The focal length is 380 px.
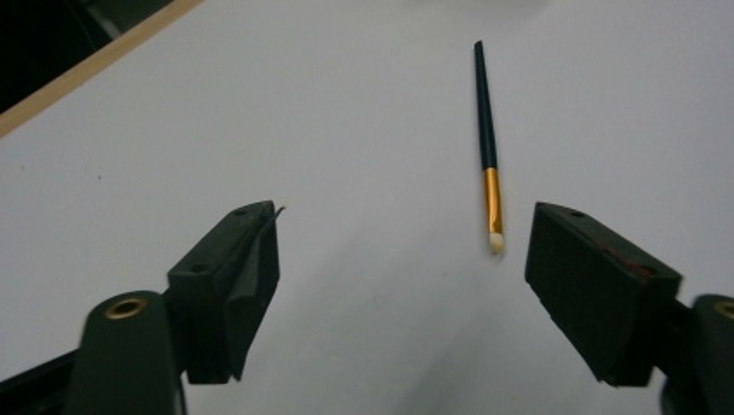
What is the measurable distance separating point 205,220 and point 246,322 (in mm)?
156

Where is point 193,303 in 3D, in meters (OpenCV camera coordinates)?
(-0.032, 0.017, 0.068)

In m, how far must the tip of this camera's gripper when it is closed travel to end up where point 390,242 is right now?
0.072

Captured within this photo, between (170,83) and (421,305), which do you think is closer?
(421,305)

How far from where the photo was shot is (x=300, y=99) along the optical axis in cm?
25.9

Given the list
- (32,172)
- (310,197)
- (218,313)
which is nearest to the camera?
(218,313)

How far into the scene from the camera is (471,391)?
144 mm

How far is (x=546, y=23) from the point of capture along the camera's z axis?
249mm

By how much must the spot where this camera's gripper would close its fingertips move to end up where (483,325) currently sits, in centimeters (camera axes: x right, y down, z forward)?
(3.9, 4.2, 4.2)

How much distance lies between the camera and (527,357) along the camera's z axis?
0.480 feet

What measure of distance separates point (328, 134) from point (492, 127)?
9.8 cm

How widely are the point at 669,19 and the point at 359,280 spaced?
0.245m

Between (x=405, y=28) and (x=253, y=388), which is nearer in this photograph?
(x=253, y=388)

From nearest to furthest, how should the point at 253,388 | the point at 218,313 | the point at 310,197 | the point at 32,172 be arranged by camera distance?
the point at 218,313 < the point at 253,388 < the point at 310,197 < the point at 32,172

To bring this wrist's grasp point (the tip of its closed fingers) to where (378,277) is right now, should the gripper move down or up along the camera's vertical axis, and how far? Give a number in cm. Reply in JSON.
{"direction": "down", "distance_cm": 2.5}

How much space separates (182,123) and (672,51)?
0.317 meters

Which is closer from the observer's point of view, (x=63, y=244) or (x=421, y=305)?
(x=421, y=305)

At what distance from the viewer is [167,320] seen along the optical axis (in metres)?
0.063

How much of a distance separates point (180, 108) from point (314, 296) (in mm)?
196

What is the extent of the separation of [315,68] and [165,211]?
0.470 ft

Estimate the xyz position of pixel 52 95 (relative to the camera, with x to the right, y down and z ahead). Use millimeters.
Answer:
(-316, -113, 375)

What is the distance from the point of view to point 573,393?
0.137m

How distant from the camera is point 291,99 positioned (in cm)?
26.1

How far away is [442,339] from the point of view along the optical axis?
15.6cm

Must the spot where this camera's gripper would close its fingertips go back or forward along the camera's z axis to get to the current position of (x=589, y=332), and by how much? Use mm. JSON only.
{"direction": "back", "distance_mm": 34}

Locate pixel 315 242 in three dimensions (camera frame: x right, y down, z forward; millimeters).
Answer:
(-26, 18, 194)

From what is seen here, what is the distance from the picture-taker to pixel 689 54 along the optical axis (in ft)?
0.693
